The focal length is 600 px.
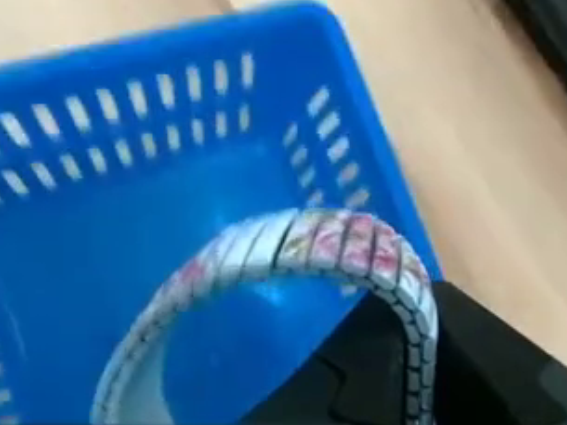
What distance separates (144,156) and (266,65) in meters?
0.047

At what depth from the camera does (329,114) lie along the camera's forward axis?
15.7cm

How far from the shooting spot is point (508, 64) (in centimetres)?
21.6

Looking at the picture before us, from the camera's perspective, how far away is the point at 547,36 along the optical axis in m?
0.214

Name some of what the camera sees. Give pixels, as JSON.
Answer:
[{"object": "pale banded ring", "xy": [302, 268]}]

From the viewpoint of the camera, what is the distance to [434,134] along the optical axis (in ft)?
0.677

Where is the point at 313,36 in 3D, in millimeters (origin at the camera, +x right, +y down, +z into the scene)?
(8, -43, 147)

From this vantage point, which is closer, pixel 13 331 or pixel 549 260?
pixel 13 331

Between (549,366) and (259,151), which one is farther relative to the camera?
(259,151)

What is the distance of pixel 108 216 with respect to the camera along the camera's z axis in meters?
0.183

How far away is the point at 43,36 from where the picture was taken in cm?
19.4

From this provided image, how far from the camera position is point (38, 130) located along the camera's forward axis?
0.149 metres

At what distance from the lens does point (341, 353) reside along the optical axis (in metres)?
0.076

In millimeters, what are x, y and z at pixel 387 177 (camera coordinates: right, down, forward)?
(25, -8, 141)

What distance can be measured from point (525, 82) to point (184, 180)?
0.129 meters

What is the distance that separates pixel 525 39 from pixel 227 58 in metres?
0.130

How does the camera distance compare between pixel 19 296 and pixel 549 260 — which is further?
pixel 549 260

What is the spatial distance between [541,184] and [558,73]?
0.045 metres
